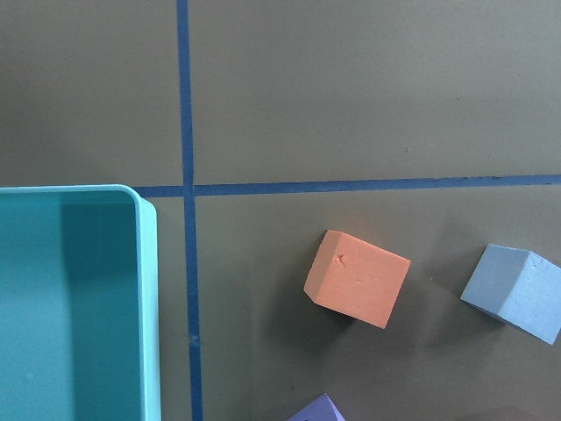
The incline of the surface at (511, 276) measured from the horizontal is 89 deg.
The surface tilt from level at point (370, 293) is 0 deg.
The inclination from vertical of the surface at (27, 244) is 90 deg.
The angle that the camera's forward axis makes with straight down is 7 deg.
